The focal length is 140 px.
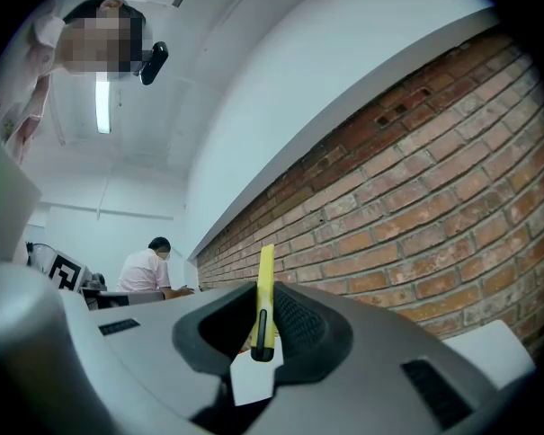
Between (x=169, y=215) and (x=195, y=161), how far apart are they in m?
0.990

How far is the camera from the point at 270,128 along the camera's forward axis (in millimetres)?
483

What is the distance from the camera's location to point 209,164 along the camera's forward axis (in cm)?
116.2

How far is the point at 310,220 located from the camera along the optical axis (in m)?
0.480

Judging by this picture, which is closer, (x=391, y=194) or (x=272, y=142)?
(x=391, y=194)

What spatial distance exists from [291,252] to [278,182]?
32.5 centimetres

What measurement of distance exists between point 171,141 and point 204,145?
75.3 cm

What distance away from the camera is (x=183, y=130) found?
1585mm

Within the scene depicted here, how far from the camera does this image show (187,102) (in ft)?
4.098

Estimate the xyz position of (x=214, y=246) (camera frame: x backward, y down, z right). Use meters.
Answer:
(-1.235, 0.286, -0.560)

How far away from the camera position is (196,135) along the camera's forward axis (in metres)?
1.718

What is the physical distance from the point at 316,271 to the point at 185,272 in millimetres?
1958

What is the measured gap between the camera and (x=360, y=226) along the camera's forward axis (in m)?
0.350

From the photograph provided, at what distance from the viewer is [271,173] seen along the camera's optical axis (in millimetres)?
533

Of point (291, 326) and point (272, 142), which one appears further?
point (272, 142)

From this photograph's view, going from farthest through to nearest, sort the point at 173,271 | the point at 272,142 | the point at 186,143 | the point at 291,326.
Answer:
the point at 186,143 → the point at 173,271 → the point at 272,142 → the point at 291,326

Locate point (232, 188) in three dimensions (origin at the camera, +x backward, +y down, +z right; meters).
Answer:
(-0.687, -0.155, -0.209)
